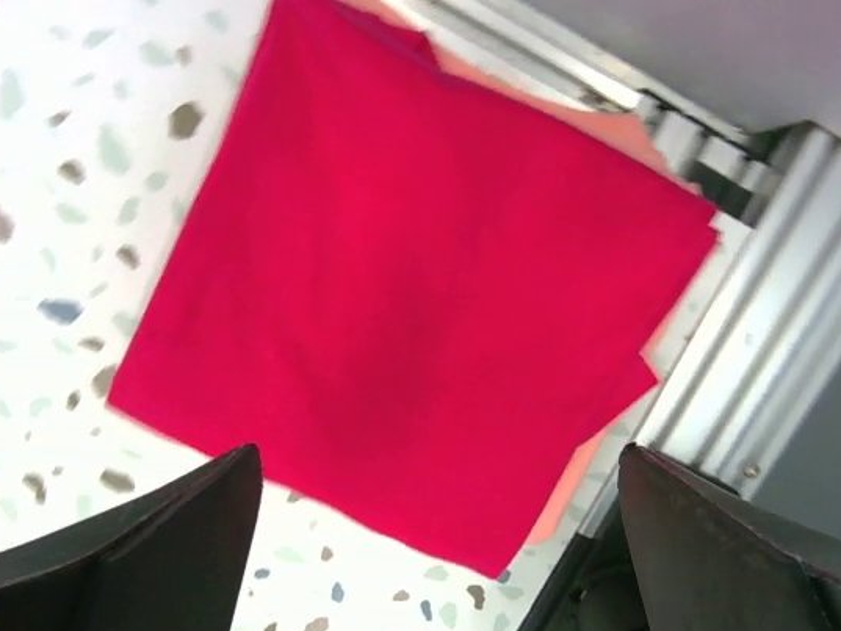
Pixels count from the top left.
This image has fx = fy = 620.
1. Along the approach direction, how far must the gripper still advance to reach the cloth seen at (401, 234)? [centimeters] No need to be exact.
15
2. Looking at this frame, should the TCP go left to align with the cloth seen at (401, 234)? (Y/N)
Y
